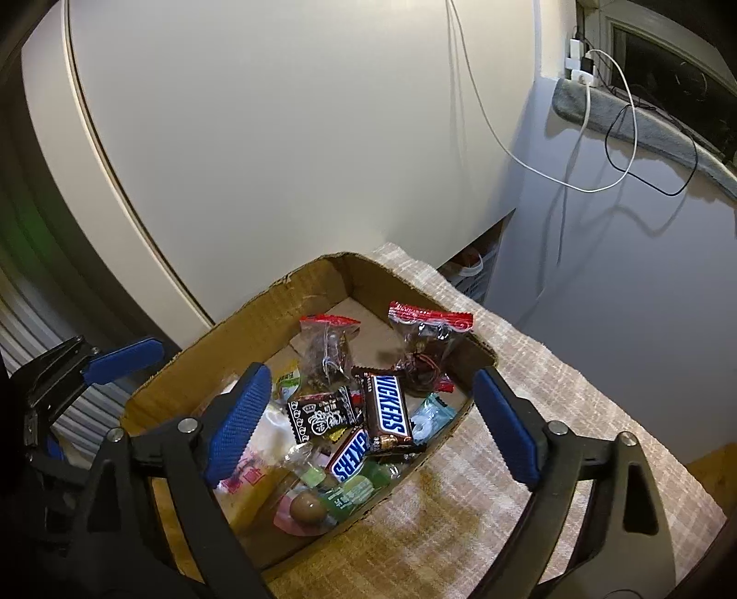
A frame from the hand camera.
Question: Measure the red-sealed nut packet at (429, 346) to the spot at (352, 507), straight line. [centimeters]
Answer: 12.0 centimeters

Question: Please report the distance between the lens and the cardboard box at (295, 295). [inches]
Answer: 9.6 inches

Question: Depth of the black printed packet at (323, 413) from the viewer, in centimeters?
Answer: 18.3 centimeters

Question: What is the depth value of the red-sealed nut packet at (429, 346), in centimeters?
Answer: 18.3 centimeters

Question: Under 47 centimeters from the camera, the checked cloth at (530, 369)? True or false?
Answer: true

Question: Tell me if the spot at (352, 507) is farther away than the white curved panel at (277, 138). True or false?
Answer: false

